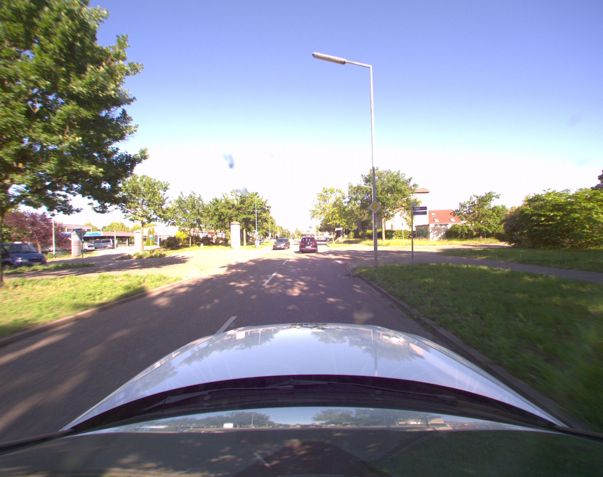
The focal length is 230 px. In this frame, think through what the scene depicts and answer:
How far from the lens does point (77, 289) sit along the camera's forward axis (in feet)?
23.5

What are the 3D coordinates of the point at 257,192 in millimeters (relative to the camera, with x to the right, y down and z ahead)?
(-9253, -8431, 42919)

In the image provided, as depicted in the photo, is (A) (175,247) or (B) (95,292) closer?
(B) (95,292)

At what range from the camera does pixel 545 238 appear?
14.8 meters

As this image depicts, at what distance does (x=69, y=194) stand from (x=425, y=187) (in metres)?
64.4

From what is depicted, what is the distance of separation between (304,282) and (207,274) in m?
5.54

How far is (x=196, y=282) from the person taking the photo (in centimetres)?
885

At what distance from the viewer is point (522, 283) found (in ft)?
18.3

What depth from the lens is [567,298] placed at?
4513 millimetres

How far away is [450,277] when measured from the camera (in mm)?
6799

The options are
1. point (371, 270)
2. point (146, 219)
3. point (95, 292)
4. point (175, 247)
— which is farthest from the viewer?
point (175, 247)

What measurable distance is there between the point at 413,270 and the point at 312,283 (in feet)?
12.2

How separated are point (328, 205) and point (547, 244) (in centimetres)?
3030

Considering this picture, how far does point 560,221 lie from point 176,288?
2048 centimetres

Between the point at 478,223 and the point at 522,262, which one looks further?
the point at 478,223

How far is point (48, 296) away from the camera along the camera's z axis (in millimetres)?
6546

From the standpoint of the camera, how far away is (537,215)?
14.3 meters

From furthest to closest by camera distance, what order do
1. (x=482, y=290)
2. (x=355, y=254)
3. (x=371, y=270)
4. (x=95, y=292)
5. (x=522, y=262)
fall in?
(x=355, y=254) → (x=522, y=262) → (x=371, y=270) → (x=95, y=292) → (x=482, y=290)

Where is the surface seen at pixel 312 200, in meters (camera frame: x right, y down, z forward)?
(1.25, -6.77, 42.41)

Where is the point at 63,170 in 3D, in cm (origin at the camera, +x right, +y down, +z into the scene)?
(-773, -209, 721)

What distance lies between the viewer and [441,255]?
1541 cm

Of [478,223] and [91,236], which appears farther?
[91,236]

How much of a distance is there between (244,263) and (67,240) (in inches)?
1215
